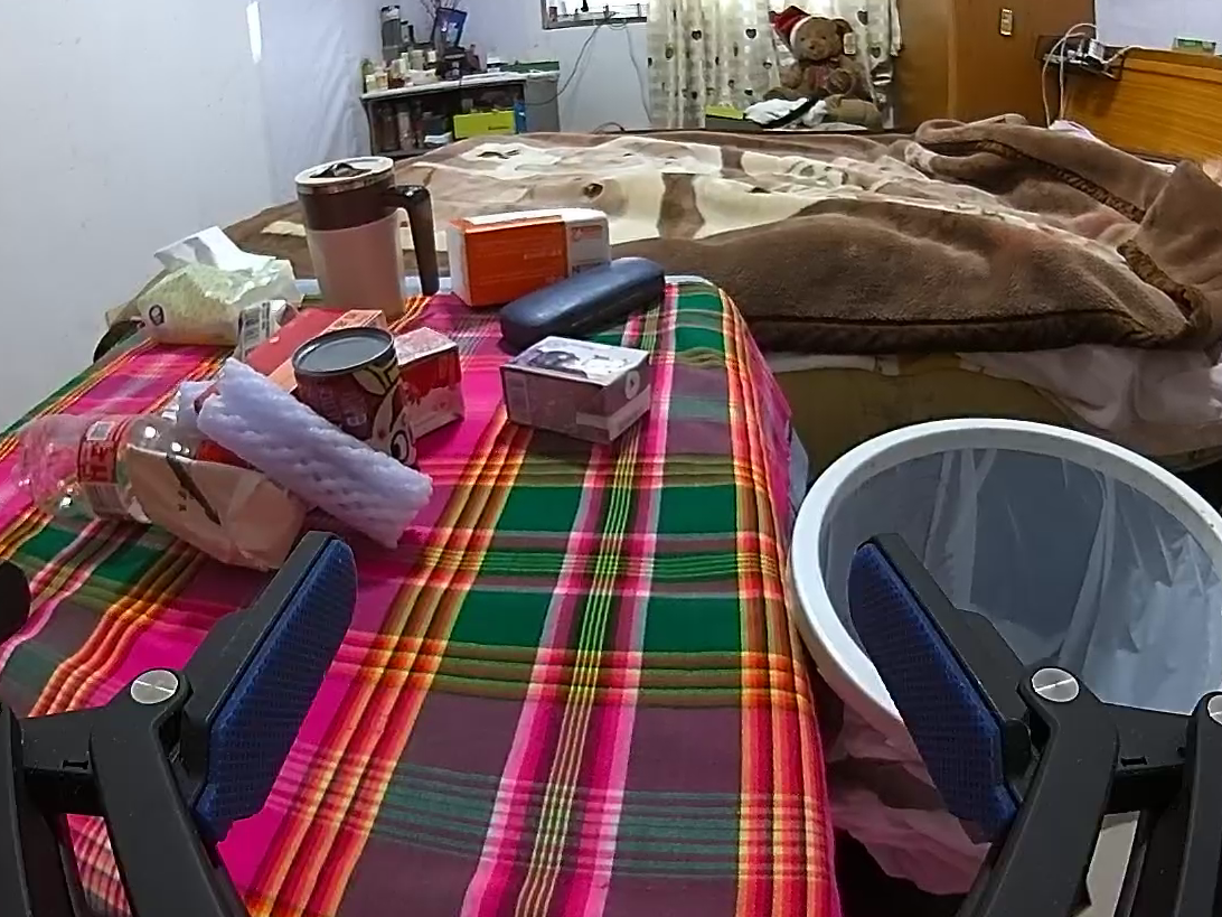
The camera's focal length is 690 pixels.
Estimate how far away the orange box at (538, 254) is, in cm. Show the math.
True span: about 13.5 cm
Opposite edges: (450, 265), (608, 247)
Apparent span = sqrt((608 - 450)^2 + (265 - 247)^2) = 159 px
Depth = focal length * true span / apparent span = 690 * 13.5 / 159 = 58.6 cm
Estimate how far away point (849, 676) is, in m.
0.21
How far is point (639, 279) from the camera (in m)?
0.55
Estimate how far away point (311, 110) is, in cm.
221.7
